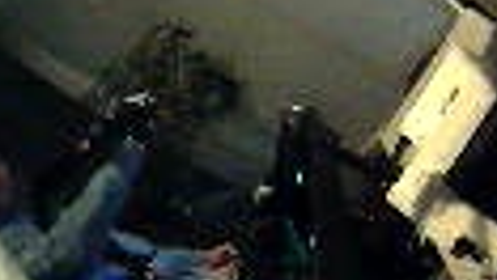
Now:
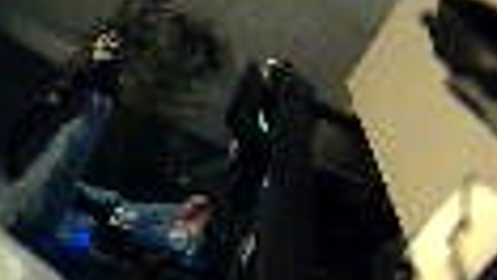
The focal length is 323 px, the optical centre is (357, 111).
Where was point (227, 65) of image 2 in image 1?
[244, 106]
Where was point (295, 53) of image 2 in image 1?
[314, 97]
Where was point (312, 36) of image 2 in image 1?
[327, 75]
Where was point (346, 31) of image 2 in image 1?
[360, 71]
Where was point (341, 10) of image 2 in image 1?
[357, 50]
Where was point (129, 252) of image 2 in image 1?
out of view
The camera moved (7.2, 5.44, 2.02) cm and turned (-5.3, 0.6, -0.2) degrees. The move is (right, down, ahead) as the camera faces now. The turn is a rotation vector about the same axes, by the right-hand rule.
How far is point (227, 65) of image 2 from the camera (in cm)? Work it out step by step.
Same point in image 1: (244, 106)
Lens distortion: too large to triangulate
Depth by eye ≈ 205.3 cm
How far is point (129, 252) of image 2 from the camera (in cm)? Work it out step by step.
Same point in image 1: out of view, so can't triangulate
Depth by eye ≈ 60.8 cm
